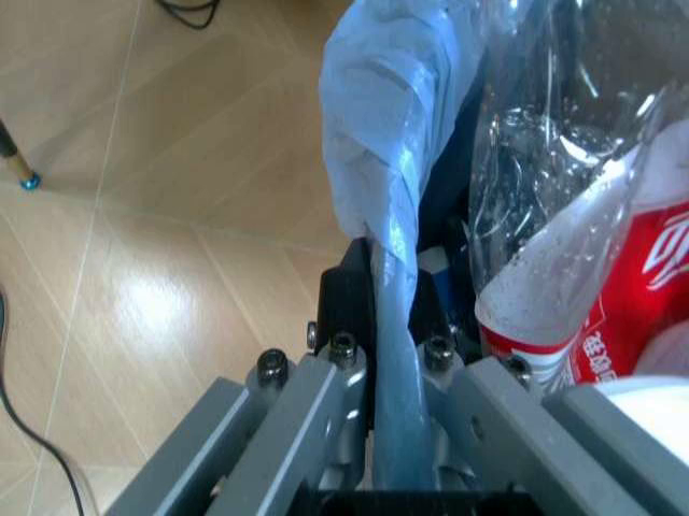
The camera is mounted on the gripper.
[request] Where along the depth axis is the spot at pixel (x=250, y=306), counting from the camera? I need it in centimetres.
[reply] 82.5 centimetres
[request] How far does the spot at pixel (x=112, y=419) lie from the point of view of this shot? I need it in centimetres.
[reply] 71.2 centimetres
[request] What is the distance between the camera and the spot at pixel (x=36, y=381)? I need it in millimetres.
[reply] 693 millimetres
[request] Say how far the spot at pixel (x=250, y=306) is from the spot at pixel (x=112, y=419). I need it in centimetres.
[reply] 31.9 centimetres
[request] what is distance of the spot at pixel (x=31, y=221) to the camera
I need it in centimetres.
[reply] 73.1 centimetres
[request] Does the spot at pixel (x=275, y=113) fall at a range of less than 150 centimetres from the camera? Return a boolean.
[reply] true
